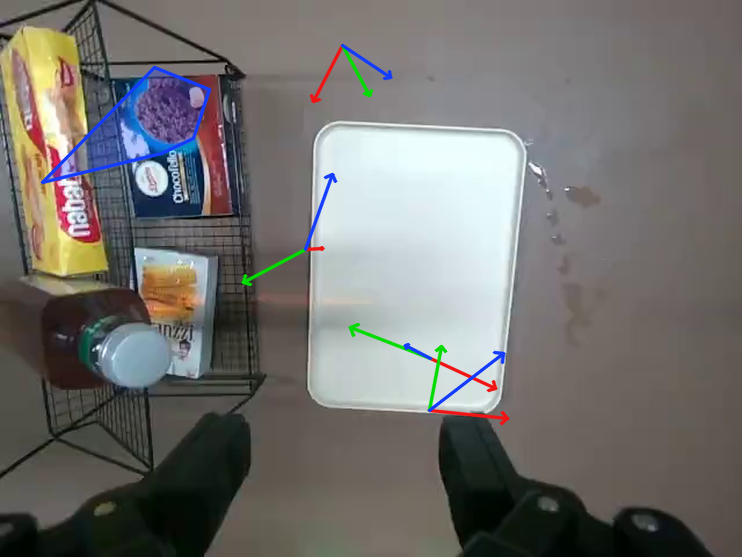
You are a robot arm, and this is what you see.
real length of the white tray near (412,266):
0.383 metres.
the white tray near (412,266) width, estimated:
0.271 metres.
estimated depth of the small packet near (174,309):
0.559 metres.
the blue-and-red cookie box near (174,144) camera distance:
0.512 metres.
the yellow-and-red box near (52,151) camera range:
0.361 metres.
